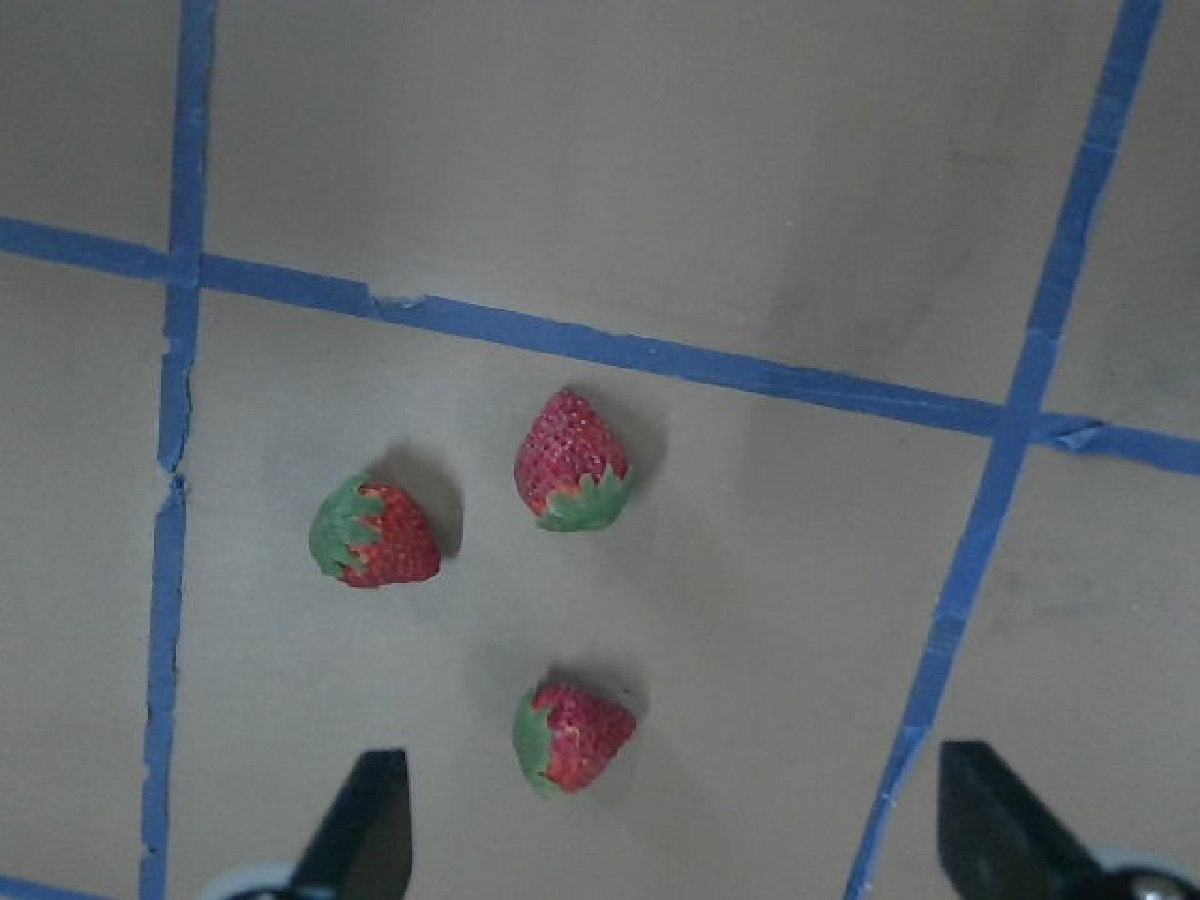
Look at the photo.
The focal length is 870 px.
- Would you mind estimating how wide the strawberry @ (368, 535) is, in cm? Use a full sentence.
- Side to side, the width of the strawberry @ (368, 535) is about 3.2 cm.
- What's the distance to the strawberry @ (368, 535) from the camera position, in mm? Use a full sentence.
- Along the camera's viewing axis, the strawberry @ (368, 535) is 239 mm out.
